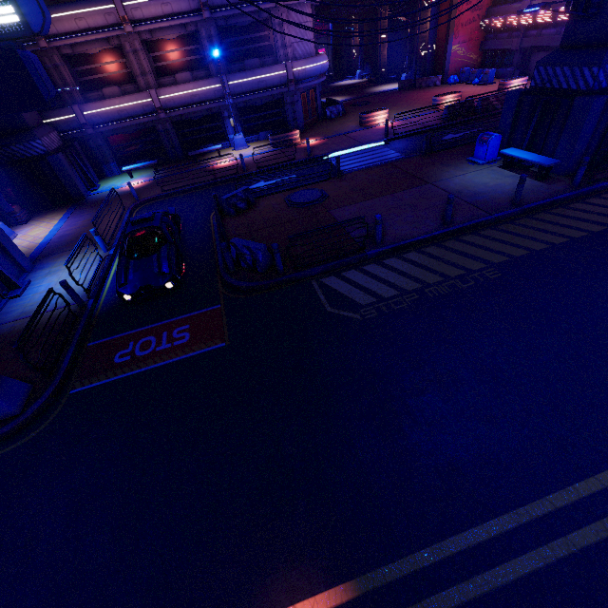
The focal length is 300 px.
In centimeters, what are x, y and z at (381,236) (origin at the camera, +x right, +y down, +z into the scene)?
(268, -235, 1054)

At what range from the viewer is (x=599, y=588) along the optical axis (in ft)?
13.2

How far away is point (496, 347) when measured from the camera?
7.06 metres

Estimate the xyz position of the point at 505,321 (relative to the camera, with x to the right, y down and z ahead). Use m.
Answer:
(5.03, 0.44, 7.58)

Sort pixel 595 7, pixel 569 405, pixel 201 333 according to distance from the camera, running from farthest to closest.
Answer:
1. pixel 595 7
2. pixel 201 333
3. pixel 569 405

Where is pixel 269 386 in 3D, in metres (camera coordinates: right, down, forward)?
(-0.82, 1.94, 7.18)

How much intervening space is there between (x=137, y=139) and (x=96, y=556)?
26.4 metres

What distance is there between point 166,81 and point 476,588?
2890cm

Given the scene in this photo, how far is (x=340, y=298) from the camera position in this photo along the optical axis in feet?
30.0

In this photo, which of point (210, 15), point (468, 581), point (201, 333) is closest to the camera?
point (468, 581)

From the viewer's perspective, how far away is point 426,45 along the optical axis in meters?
31.9

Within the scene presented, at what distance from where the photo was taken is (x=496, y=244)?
1004 cm

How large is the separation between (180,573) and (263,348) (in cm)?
460

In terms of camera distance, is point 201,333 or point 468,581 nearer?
point 468,581

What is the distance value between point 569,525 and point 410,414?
2.64 metres

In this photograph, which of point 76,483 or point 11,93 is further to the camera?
point 76,483

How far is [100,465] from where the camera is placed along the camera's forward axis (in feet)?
20.7

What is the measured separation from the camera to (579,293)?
26.0ft

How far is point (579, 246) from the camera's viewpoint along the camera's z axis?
934 centimetres

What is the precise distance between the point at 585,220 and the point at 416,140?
12.6 m

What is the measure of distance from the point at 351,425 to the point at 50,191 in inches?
933

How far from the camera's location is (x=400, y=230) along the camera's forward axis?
11234mm
